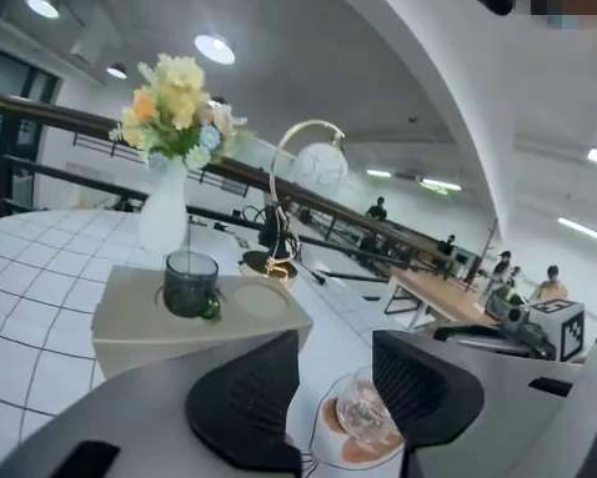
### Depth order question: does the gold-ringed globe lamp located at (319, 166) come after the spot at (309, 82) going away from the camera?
no

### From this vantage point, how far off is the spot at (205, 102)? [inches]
11.1 inches

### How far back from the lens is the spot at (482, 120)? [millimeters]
1135 millimeters

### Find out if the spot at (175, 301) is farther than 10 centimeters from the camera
yes

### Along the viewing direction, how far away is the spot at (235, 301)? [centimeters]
23.1 centimeters

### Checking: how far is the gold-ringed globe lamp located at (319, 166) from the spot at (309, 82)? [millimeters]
3642 millimeters

